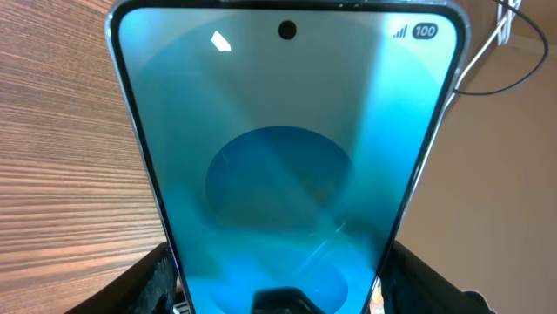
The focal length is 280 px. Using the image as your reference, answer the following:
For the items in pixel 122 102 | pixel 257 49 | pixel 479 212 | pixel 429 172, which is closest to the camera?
pixel 257 49

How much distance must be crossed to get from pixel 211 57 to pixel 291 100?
0.067ft

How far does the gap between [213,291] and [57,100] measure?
7.62 inches

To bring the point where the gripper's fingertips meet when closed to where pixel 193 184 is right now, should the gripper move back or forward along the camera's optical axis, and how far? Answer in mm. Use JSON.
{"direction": "back", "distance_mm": 17}

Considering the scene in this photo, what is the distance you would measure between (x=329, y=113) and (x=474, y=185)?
2.775ft

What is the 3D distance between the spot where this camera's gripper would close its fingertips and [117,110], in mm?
204

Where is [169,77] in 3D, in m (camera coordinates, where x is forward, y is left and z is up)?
(0.064, 0.025, 0.018)

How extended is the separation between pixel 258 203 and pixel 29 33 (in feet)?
0.648

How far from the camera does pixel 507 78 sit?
71.1cm

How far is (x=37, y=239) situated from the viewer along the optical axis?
0.249 metres

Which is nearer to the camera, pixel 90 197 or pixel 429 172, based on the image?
pixel 90 197

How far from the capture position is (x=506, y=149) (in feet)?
2.310

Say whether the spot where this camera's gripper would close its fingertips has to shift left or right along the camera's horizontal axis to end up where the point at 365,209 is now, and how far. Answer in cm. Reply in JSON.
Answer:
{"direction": "right", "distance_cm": 2.6}

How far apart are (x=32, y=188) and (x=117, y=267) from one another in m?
0.149

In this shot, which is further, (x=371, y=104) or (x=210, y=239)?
(x=210, y=239)

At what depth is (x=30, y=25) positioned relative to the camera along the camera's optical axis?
0.172 metres

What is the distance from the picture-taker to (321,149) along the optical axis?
73 millimetres

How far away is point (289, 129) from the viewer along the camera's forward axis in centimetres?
7.1

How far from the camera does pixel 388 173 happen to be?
0.244 ft

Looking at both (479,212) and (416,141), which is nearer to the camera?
(416,141)

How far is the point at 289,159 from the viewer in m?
0.075

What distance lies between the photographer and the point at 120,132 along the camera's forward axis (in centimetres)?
24.4

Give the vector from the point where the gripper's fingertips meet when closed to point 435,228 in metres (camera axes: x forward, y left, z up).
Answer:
(0.696, -0.442, -0.165)

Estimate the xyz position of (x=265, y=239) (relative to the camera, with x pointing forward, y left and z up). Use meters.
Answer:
(0.087, 0.004, -0.025)

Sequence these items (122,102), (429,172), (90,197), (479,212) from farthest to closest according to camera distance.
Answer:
(429,172) > (479,212) > (90,197) > (122,102)

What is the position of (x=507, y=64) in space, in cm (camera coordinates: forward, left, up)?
(71.3, -58.4, 23.6)

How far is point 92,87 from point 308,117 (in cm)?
21.1
